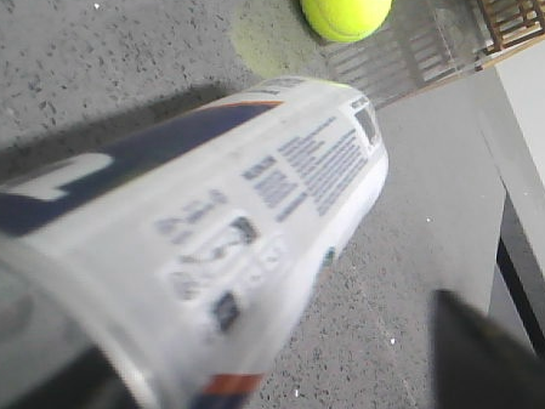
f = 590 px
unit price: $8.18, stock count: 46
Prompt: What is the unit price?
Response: The unit price is $8.18.

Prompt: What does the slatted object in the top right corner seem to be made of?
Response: It seems to be made of wood or a woven material like wicker.

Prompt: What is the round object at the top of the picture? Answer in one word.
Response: Ball

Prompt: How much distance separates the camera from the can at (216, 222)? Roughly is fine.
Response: 134 millimetres

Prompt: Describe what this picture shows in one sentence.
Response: A white cylindrical container with printed labels lies close to the camera on a speckled grey surface, with a yellow-green tennis ball and a slatted brown object near the top.

